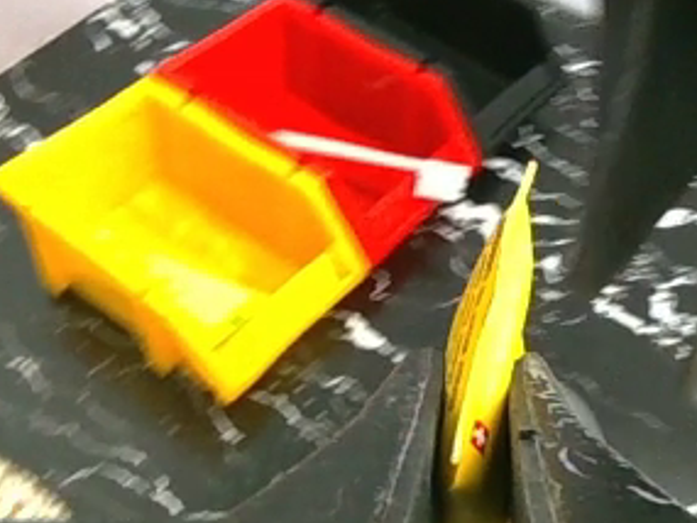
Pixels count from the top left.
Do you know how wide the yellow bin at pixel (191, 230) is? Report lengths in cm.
18.5
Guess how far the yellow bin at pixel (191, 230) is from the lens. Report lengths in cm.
61.6
